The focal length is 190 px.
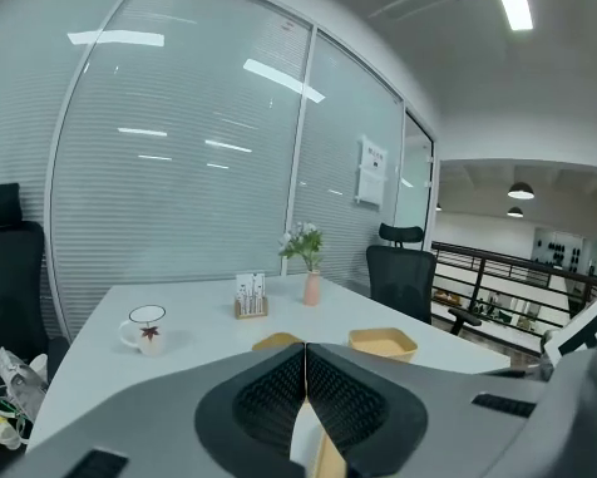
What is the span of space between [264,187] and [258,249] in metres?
0.304

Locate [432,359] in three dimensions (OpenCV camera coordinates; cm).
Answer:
(33.7, 30.4, 36.1)

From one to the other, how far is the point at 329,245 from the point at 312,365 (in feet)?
3.677

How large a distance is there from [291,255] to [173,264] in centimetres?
50.9

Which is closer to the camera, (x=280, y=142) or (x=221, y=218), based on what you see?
(x=221, y=218)

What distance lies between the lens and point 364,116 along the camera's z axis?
122.3 cm

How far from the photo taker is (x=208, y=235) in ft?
2.616

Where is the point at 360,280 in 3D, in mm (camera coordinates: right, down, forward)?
(496, 331, 1440)

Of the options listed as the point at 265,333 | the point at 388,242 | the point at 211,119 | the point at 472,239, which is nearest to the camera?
the point at 265,333

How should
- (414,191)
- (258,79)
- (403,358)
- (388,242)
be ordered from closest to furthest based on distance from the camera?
(403,358) < (258,79) < (388,242) < (414,191)

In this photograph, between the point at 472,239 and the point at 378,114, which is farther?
the point at 472,239

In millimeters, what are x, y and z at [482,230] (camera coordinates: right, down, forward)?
(4768, -297, 3706)

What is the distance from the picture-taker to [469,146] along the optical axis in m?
1.766

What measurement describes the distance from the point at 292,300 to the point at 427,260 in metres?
1.055

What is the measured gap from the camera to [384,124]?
1366 mm

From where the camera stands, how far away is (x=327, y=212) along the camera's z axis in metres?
1.156

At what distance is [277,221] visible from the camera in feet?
3.185

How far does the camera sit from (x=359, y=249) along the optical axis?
1.376 meters

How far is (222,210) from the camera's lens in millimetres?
818

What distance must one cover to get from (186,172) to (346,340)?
854 millimetres

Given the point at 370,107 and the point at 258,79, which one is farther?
the point at 370,107

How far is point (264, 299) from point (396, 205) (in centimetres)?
149.4

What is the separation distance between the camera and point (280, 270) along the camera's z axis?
1018 mm
